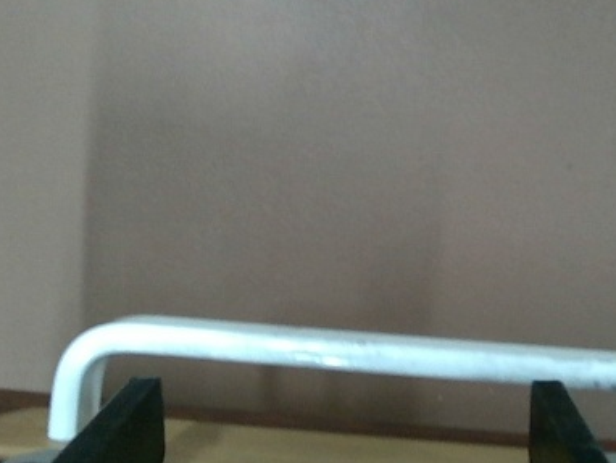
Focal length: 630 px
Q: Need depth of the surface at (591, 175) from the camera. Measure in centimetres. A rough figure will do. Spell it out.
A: Twenty-eight centimetres.
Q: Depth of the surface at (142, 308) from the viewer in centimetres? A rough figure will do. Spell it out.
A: Thirty-two centimetres.
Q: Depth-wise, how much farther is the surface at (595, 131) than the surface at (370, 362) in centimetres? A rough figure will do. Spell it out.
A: Twelve centimetres.
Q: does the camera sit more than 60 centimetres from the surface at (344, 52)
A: Nope.
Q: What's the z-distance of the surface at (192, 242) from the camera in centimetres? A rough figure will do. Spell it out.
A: Thirty-one centimetres.
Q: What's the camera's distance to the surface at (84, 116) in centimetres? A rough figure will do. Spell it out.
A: Thirty-one centimetres.
